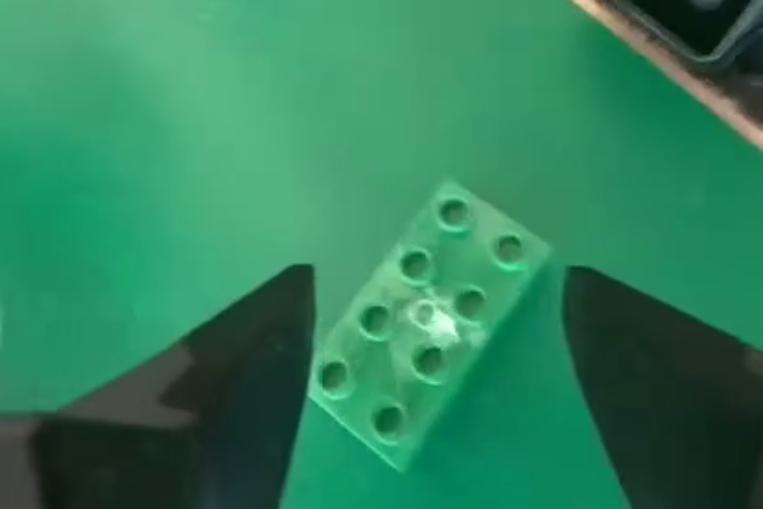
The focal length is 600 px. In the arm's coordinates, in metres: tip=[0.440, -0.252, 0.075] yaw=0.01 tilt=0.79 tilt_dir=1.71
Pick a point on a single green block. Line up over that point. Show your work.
Single green block: pixel (426, 323)
Spot straight below the gripper: (449, 326)
Offset right in the picture ≈ -0.005 m
Offset up in the picture ≈ 0.000 m
Picture right, in the arm's axes = (cos(yaw), sin(yaw)) = (cos(0.01), sin(0.01)) = (1.000, 0.010)
Picture up, in the arm's axes = (-sin(yaw), cos(yaw)) = (-0.010, 1.000)
Move = offset right × picture right + offset up × picture up = -0.005 × (1.000, 0.010) + 0.000 × (-0.010, 1.000) = (-0.005, 0.000) m
New position = tip + move = (0.440, -0.252) + (-0.005, 0.000) = (0.435, -0.252) m
Distance to move = √((-0.005)² + 0.000²) = 0.005 m
Lined up before the move (within 0.02 m)? 0.005 < 0.02, so yes
